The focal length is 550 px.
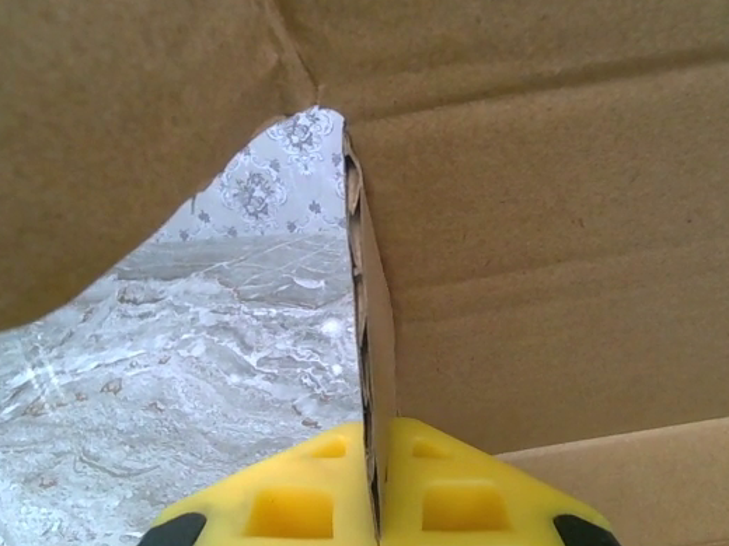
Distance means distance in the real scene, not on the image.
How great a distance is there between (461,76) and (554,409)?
0.08 meters

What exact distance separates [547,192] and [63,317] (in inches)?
17.63

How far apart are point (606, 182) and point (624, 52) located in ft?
0.06

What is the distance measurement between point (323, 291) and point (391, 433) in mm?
331

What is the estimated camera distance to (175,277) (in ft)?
1.55

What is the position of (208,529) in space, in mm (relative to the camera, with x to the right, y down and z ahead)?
(-17, 28, 61)

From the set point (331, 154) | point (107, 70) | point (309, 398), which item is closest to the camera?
point (107, 70)

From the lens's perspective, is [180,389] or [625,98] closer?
[625,98]

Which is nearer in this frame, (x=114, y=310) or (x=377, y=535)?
(x=377, y=535)

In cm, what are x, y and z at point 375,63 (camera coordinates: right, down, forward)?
(0.1, -2.4, 6.2)

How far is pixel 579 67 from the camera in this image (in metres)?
0.07

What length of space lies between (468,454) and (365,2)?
61mm

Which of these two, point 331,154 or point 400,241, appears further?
point 331,154

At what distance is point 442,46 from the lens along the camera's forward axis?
62 mm

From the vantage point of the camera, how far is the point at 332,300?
1.322 feet

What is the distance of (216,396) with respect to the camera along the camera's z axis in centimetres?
32.3

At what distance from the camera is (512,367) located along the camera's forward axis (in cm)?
10.2

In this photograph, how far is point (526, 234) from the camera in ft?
0.27

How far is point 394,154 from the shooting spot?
71 mm

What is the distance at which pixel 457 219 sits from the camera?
7.9cm

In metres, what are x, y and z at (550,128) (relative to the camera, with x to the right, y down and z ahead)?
(0.024, -0.019, 0.071)

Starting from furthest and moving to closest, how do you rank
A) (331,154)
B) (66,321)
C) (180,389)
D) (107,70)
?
(331,154), (66,321), (180,389), (107,70)

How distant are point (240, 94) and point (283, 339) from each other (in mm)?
319
